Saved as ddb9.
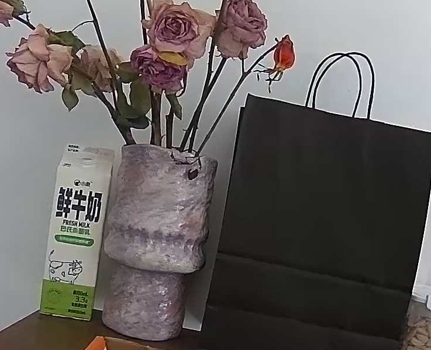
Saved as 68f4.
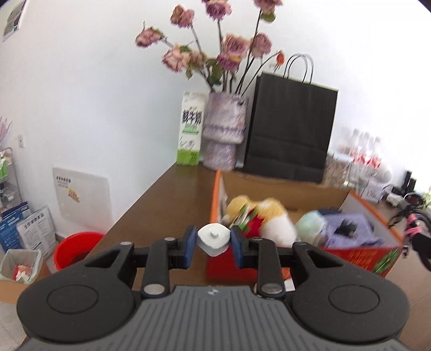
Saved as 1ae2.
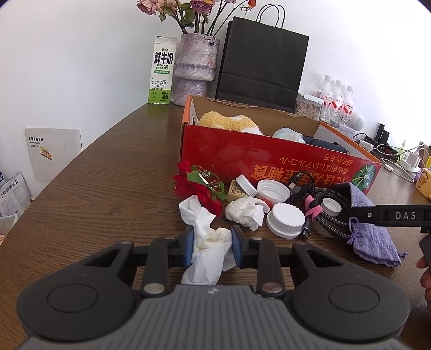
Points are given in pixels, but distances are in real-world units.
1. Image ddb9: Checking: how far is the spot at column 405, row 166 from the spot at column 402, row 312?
17.8 centimetres
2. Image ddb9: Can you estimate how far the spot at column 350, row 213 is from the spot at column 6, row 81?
56.6 centimetres
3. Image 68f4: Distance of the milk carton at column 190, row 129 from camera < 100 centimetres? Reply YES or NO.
YES
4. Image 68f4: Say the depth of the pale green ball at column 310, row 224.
28.7 centimetres
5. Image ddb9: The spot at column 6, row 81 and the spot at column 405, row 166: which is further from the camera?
the spot at column 6, row 81
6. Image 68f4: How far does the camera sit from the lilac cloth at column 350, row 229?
26.3 centimetres
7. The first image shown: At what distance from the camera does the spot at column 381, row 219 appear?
50.7 centimetres
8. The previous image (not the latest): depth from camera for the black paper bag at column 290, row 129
56.5 centimetres
